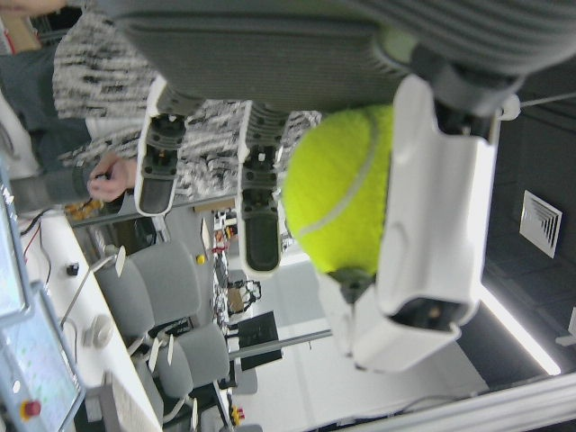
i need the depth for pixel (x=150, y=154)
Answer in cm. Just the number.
19.5
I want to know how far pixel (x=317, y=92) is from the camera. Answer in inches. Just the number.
4.0
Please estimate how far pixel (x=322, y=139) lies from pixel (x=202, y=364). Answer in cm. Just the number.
269.2
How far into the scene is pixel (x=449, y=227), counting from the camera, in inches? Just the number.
2.9
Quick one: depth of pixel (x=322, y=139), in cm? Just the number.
10.7
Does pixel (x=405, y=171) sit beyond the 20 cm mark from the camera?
No
